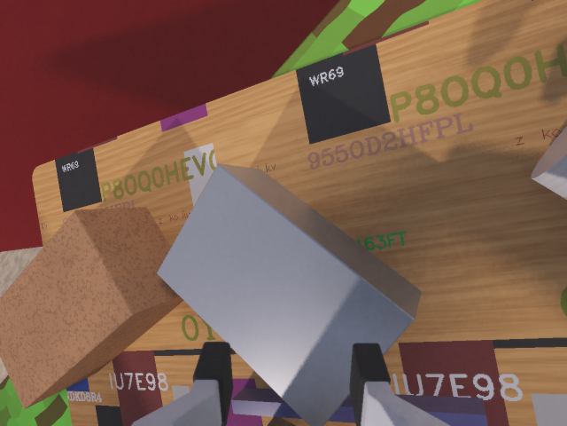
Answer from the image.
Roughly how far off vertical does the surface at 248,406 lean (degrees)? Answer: 89
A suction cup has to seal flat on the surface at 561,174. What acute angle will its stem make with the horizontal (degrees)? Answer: 29
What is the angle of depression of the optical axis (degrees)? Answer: 66
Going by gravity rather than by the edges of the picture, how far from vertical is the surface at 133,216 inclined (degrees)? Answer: 0
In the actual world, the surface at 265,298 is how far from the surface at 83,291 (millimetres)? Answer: 136
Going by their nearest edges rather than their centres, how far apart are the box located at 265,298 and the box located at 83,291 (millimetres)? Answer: 23
